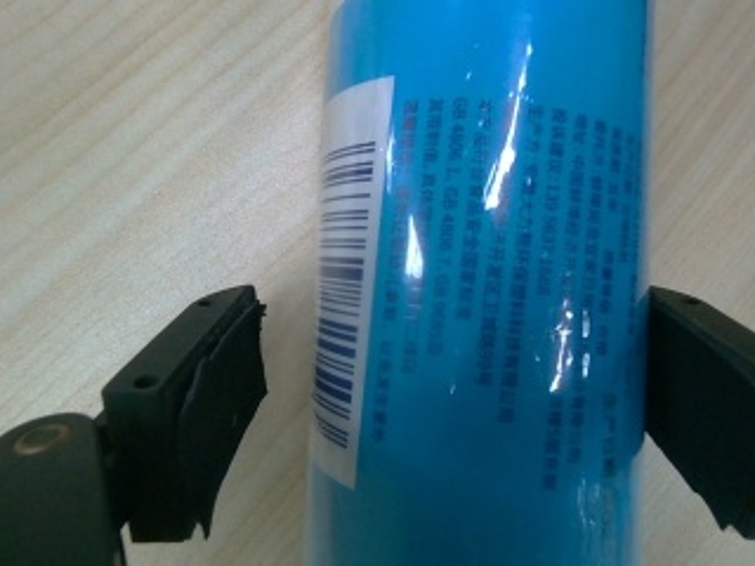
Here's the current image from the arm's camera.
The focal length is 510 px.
Operator: At what distance from the camera does the white label at (359, 109) appear (cm)? No need to be exact.
Robot: Around 7 cm.
Operator: Sanity check: how long is the white label at (359, 109) really (cm)? No need to be exact.
Robot: Around 5 cm.
Operator: How far does the camera sit from the glossy blue food-wrap roll at (480, 347) (cm)? No need to be exact.
Robot: Around 6 cm.
